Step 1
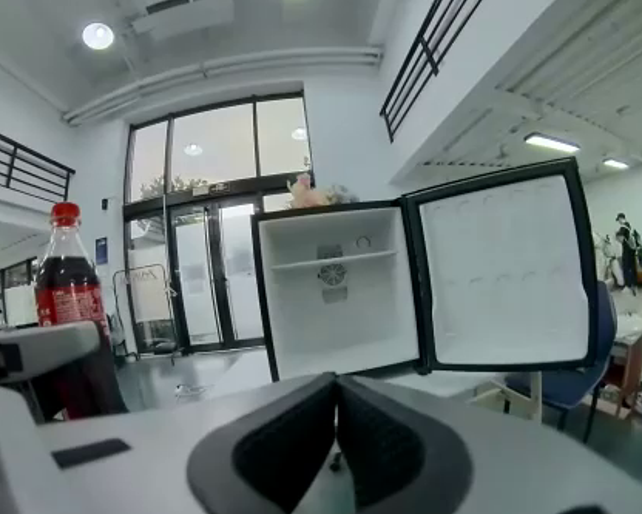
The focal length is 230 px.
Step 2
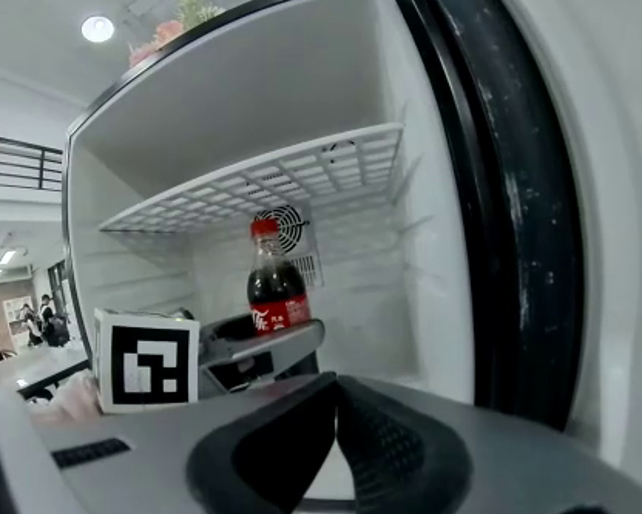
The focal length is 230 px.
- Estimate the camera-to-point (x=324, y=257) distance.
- 1.2 ft.
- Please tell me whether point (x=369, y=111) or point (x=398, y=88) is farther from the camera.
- Point (x=369, y=111).
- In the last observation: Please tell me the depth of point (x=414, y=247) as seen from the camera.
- 0.7 ft.
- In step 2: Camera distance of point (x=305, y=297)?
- 0.8 ft.
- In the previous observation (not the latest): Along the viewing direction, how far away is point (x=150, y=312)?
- 12.5 ft.
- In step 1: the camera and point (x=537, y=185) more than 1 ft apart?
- Yes.
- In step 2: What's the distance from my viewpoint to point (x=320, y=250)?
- 1.2 ft.
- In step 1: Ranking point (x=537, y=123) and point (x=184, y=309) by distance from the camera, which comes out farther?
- Point (x=184, y=309).
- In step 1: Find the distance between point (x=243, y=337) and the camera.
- 12.6 ft.
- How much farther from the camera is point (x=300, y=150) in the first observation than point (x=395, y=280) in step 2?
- 12.0 ft.
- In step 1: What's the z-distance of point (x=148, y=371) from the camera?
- 10.0 ft.
